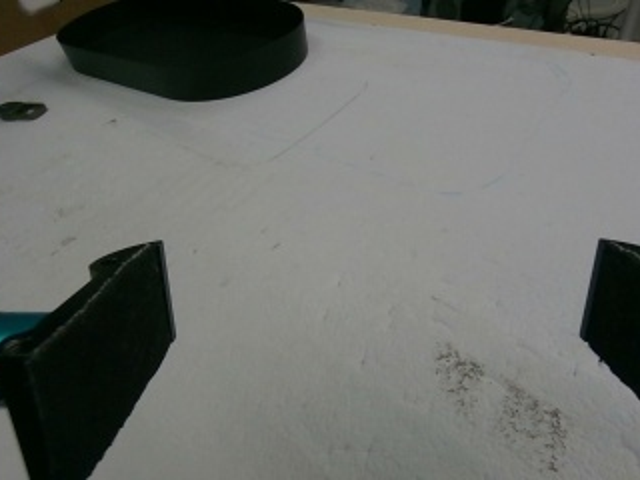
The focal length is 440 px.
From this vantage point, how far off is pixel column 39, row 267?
approx. 9 in
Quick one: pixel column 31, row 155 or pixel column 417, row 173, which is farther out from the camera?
pixel column 31, row 155
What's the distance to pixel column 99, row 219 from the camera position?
approx. 10 in
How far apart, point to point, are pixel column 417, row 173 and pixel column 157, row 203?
approx. 6 in
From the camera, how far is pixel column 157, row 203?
approx. 11 in
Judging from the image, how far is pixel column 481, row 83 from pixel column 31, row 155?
approx. 14 in
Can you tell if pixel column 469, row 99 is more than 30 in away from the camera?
no
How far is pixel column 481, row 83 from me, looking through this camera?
approx. 12 in
